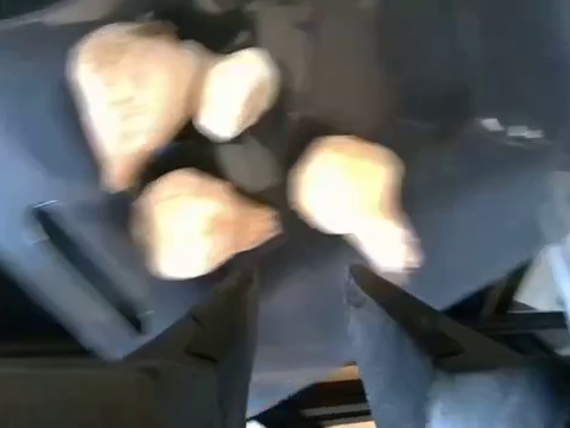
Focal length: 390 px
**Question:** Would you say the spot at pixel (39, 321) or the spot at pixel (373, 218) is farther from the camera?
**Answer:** The spot at pixel (39, 321)

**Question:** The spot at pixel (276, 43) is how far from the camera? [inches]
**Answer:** 6.0 in

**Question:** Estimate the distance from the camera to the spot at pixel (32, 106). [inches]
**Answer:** 5.5 in

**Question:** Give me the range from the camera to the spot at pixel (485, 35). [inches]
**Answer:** 6.9 in

